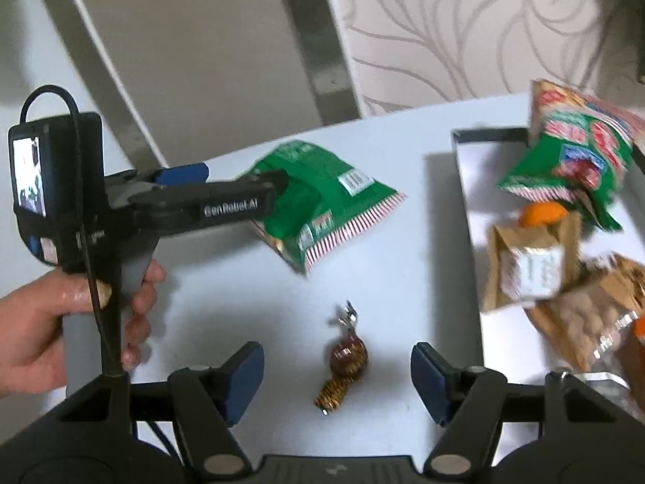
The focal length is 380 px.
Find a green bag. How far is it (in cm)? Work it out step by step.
Location: (324, 196)
Edges: (259, 234), (353, 166)
Apparent size = sqrt((353 - 259)^2 + (234 - 166)^2) = 116 px
Actual size: about 9.4 cm
Distance from the camera = focal length * actual size / apparent size = 380 * 9.4 / 116 = 30.8 cm
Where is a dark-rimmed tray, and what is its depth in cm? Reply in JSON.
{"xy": [488, 132], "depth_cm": 30.4}
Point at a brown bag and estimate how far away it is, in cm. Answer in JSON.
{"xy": [601, 314], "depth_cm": 17.6}
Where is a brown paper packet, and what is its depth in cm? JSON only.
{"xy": [529, 262], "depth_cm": 20.0}
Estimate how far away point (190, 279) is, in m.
0.330
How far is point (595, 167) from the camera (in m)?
0.212
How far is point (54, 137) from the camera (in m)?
0.137
